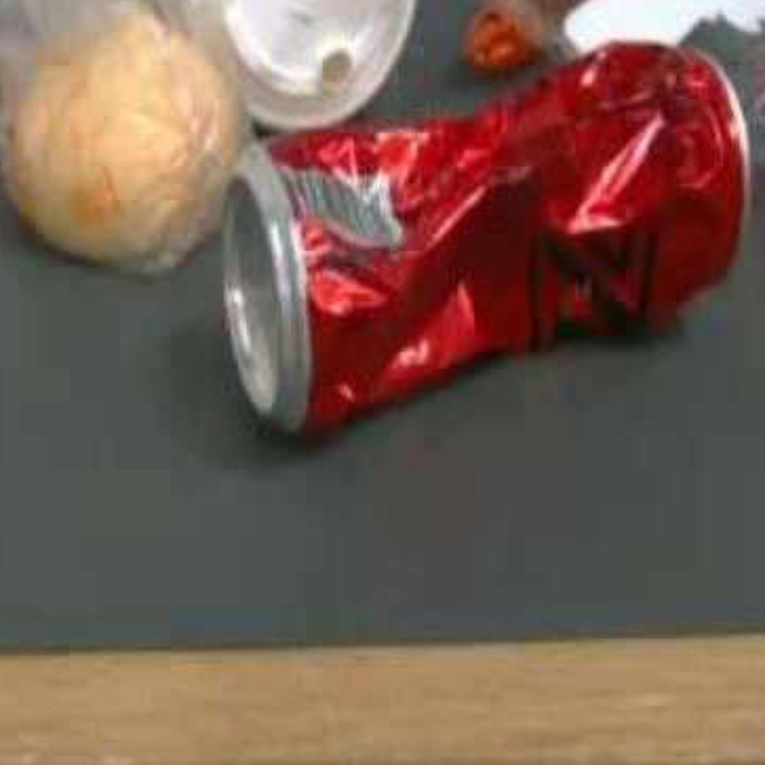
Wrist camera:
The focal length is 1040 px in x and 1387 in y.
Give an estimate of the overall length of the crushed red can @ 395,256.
140 mm end to end.

